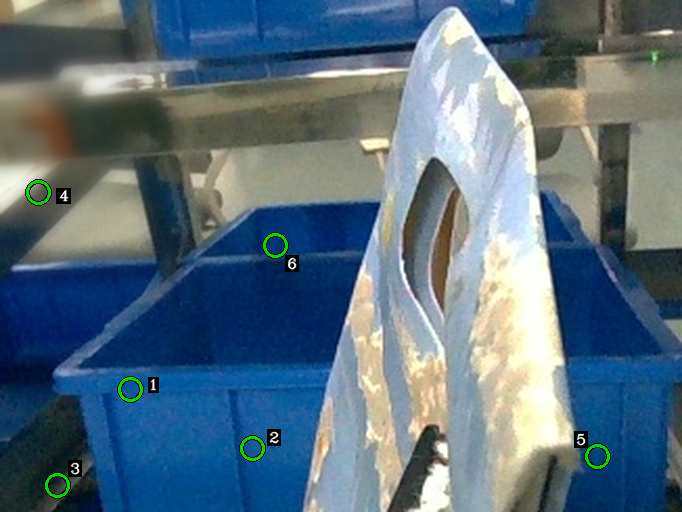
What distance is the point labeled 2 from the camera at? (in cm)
63.4
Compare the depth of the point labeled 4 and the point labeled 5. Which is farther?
point labeled 4
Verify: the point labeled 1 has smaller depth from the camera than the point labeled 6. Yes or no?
yes
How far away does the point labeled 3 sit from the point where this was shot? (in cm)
85.2
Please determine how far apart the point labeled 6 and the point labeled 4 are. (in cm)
38.3
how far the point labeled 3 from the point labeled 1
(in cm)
28.3
